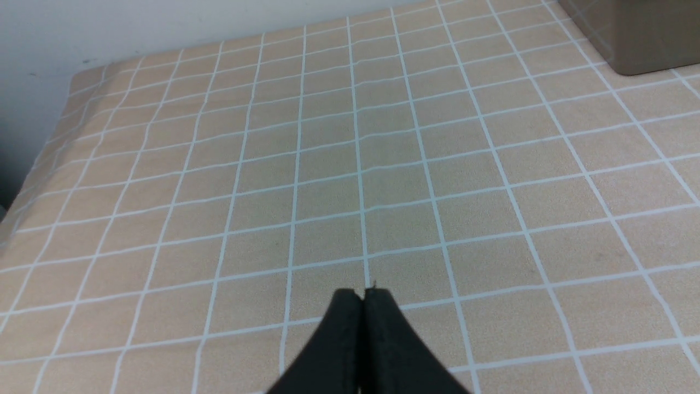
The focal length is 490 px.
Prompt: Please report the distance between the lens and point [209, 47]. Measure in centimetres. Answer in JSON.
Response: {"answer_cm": 56.4}

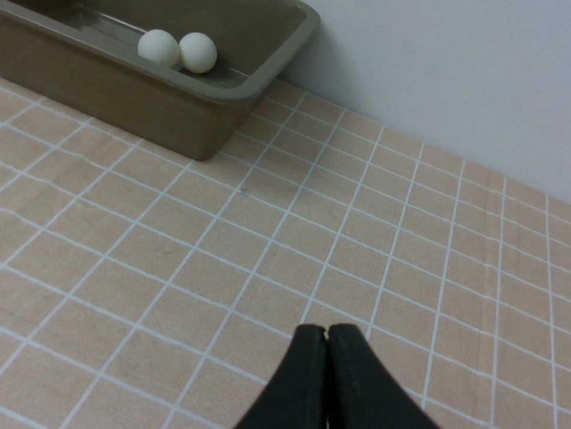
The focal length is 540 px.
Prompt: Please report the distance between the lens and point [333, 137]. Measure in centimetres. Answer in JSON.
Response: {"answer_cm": 57.2}

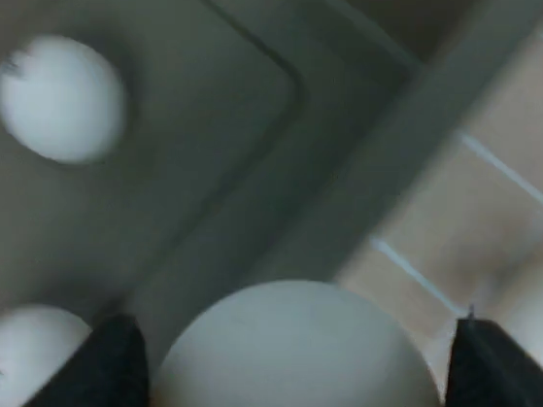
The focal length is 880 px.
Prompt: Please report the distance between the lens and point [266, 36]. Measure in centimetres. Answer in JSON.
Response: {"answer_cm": 30.9}

